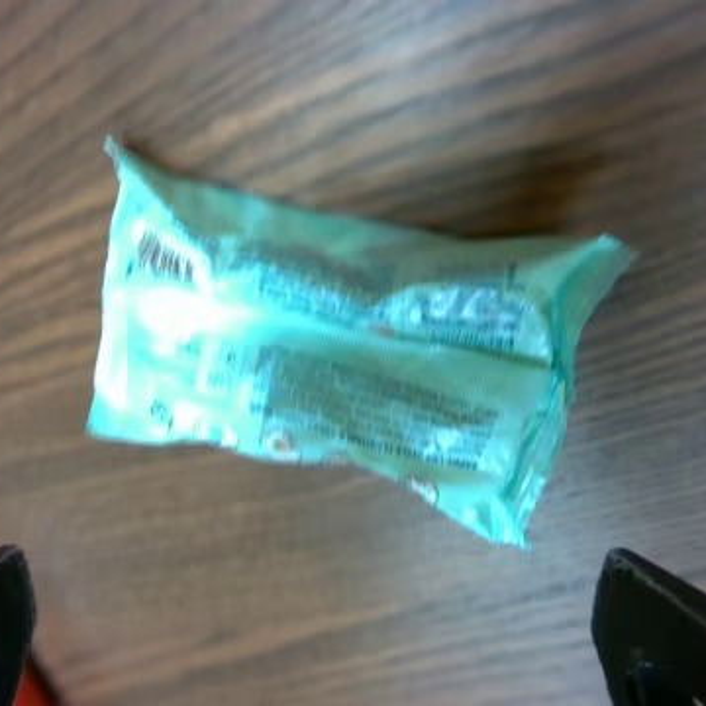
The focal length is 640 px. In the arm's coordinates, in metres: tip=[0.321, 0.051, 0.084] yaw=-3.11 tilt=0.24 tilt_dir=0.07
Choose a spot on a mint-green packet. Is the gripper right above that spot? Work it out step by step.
Mint-green packet: at (326, 340)
Spot straight below the gripper: (376, 386)
Offset right in the image ≈ -0.014 m
Offset up in the image ≈ 0.008 m
Image right, in the arm's axes = (cos(yaw), sin(yaw)) = (cos(-3.11), sin(-3.11)) = (-1.000, -0.032)
Image up, in the arm's axes = (-sin(yaw), cos(yaw)) = (0.032, -1.000)
Move = offset right · image right + offset up · image up = -0.014 · (-1.000, -0.032) + 0.008 · (0.032, -1.000) = (0.014, -0.008) m
Goal = tip + move = (0.321, 0.051) + (0.014, -0.008) = (0.335, 0.043) m
Distance to move = √(0.014² + (-0.008)²) = 0.016 m
Lined up (within 0.02 m)? 0.016 < 0.02, so yes
